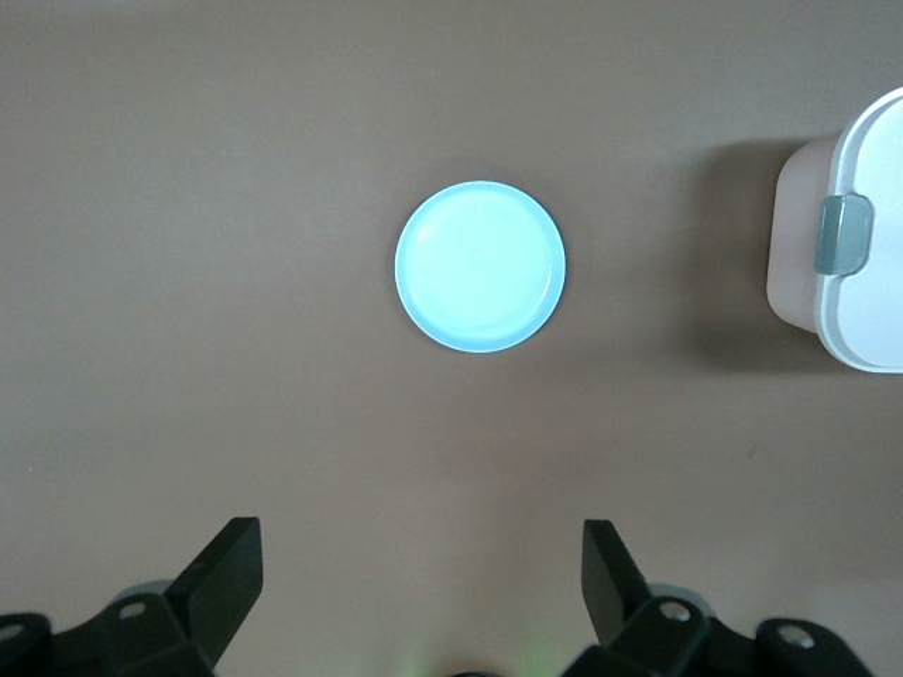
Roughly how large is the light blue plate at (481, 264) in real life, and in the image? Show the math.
Physical size ≈ 18.8 cm
Opposite edges: (459, 184), (501, 350)
Size in the image = √((501 - 459)² + (350 - 184)²) = 171 px
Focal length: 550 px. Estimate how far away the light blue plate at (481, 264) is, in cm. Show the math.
Depth = focal length · physical size / size in the image = 550 · 18.8 / 171 = 60.5 cm
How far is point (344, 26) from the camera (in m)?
0.568
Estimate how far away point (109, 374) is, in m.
0.647
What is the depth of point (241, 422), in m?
0.655
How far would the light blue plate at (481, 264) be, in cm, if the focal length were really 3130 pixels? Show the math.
Depth = focal length · physical size / size in the image = 3130 · 18.8 / 171 = 344.1 cm
